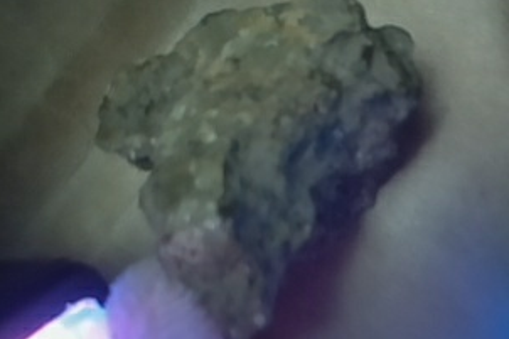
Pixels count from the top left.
Width of the rock @ (267, 127) greater than 5.2 centimetres? (Y/N)
N
Give me the depth of the rock @ (267, 127).
The rock @ (267, 127) sits 5.5 centimetres from the camera.
